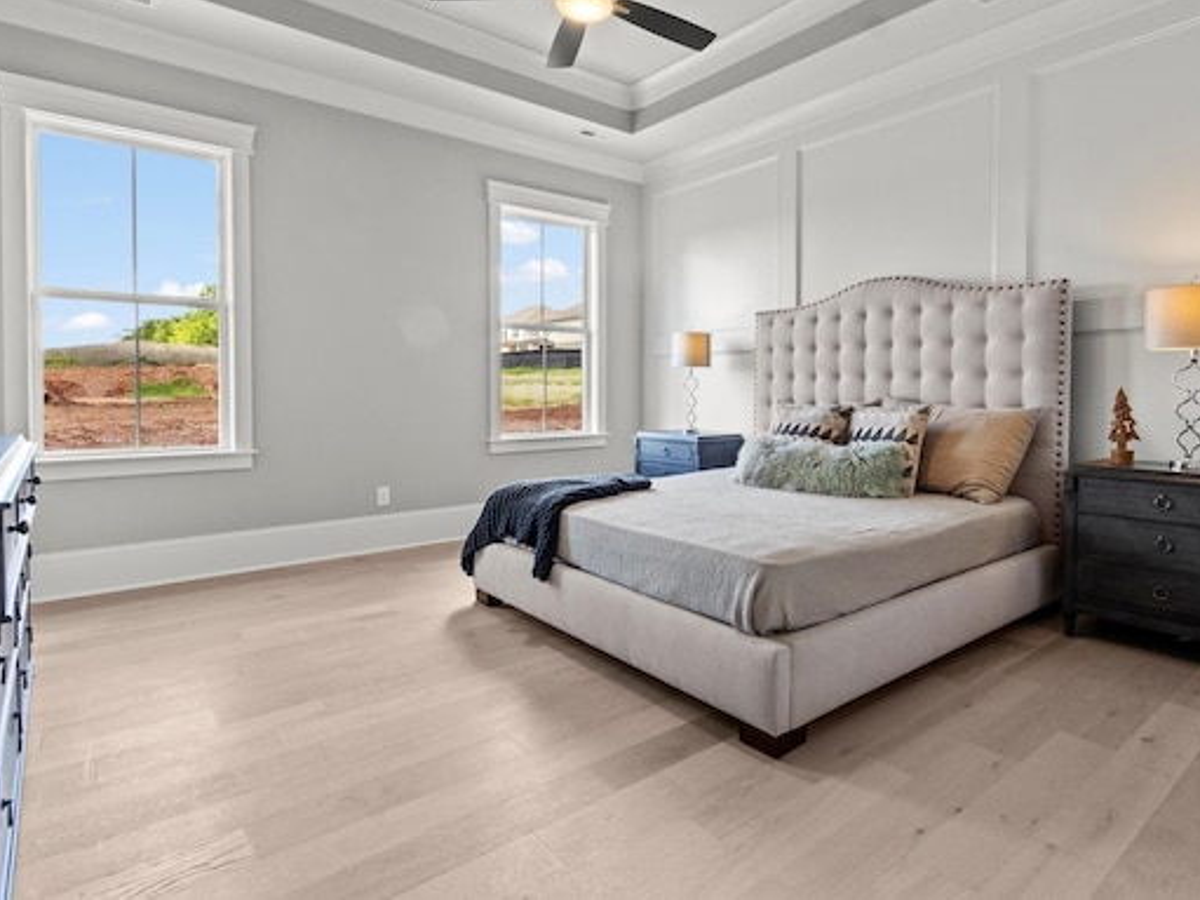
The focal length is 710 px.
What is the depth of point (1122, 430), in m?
3.04
